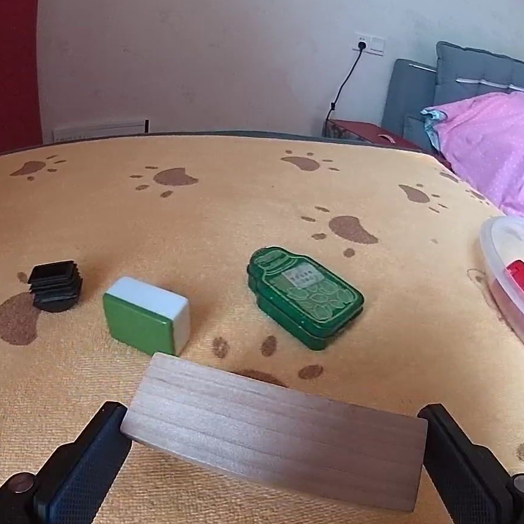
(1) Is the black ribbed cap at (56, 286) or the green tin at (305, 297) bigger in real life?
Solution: the green tin
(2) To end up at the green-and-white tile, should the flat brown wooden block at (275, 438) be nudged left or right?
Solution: left
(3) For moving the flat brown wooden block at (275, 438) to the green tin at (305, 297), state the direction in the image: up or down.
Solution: up
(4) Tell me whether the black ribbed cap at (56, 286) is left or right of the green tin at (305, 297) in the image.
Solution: left
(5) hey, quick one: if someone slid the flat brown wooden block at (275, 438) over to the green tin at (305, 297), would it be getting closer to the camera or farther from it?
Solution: farther
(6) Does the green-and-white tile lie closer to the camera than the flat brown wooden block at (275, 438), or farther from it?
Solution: farther
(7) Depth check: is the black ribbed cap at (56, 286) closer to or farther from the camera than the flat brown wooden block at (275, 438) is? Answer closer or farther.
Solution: farther
